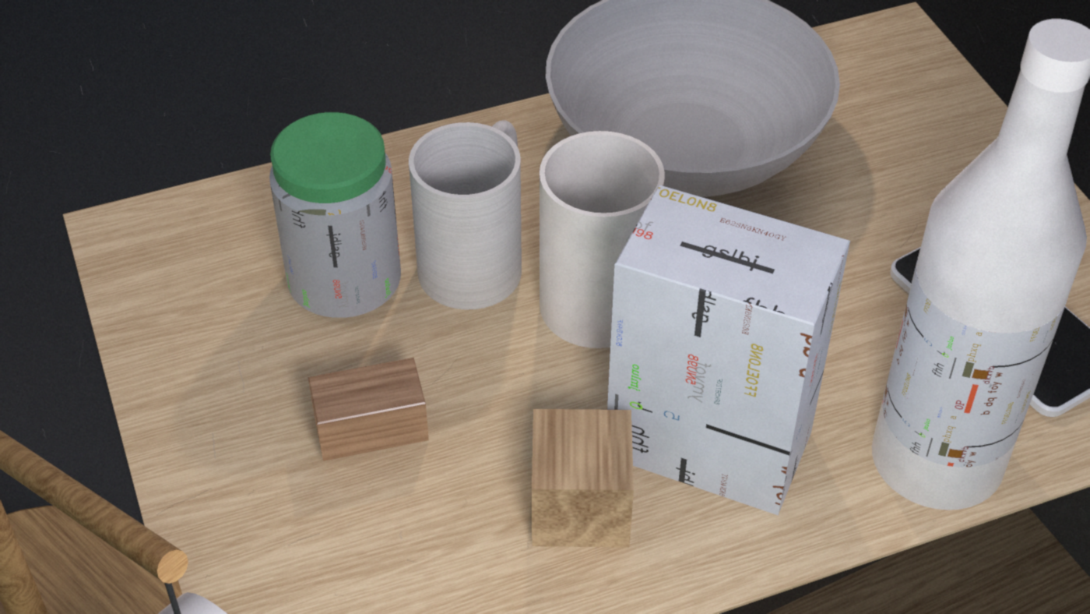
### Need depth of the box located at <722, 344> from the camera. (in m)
It's about 0.819 meters away.

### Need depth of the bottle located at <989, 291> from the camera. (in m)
It's about 0.774 meters away.

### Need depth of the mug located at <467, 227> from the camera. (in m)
It's about 0.951 meters away.

